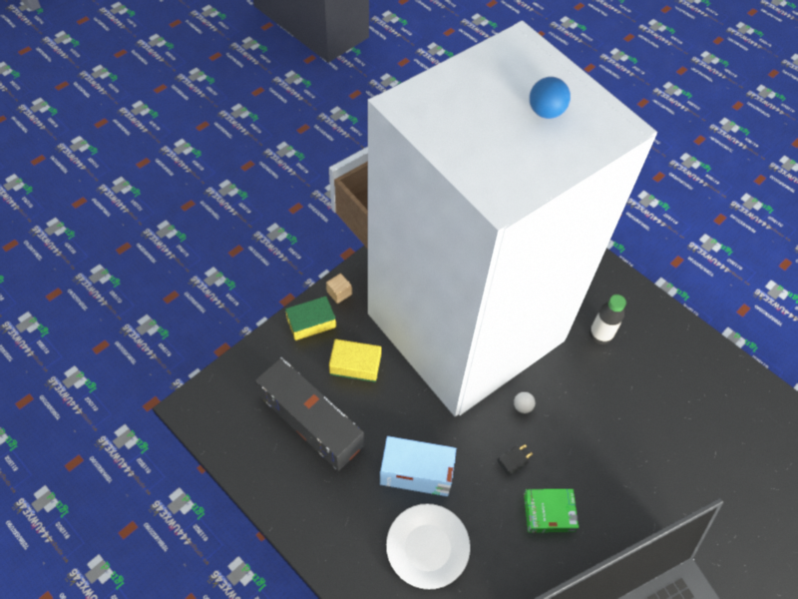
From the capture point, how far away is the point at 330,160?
2.733 meters

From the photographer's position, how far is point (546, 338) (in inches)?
59.54

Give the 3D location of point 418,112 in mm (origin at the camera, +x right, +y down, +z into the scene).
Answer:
(27, -263, 1112)

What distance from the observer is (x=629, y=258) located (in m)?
2.559

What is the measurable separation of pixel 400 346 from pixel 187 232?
1242 millimetres

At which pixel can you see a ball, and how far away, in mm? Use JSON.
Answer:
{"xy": [550, 97], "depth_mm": 1068}

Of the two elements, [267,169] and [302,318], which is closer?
[302,318]

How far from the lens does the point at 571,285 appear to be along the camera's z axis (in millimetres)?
1362

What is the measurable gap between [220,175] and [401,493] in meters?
1.589

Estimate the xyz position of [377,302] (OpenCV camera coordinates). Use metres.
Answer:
(-0.042, 0.007, 1.544)

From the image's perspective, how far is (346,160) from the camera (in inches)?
57.70

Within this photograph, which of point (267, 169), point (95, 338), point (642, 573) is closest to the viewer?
point (642, 573)

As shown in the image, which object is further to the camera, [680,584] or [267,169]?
[267,169]

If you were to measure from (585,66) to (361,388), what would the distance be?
1.984 m

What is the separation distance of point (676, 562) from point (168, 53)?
252.3cm

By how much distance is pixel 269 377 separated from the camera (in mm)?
1465

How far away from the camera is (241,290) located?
244.6 cm

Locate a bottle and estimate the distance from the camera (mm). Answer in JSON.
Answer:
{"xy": [607, 319], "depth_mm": 1533}

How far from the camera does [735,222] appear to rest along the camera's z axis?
2.651 meters
